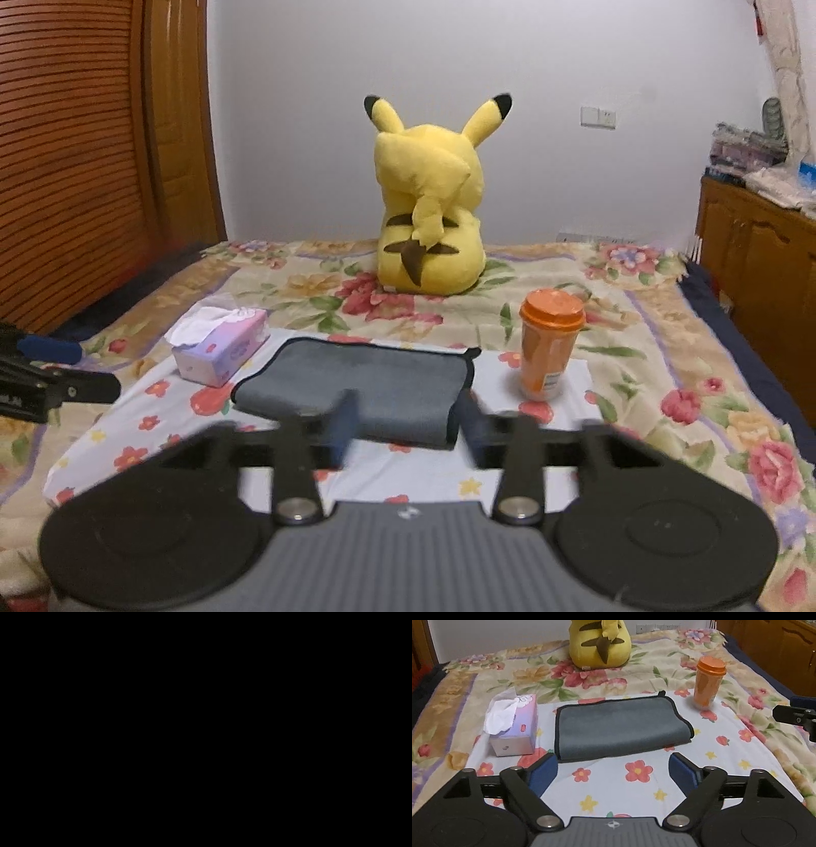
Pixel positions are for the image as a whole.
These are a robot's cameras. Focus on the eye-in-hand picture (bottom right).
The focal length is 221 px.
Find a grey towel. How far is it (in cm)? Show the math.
Pixel: (621, 728)
Edge pixels: (555, 736), (683, 717)
Size in pixels = sqrt((683 - 555)**2 + (736 - 717)**2) = 129 px
Real size ~ 30.8 cm
Depth = focal length * real size / size in pixels = 221 * 30.8 / 129 = 52.8 cm
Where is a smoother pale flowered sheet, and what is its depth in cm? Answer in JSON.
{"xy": [627, 784], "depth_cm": 39.1}
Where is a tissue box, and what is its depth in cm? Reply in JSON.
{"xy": [515, 725], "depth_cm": 42.7}
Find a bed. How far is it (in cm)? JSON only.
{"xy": [761, 737], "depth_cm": 49.8}
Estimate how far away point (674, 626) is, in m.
1.915
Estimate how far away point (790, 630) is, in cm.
105.6
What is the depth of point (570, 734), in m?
0.477
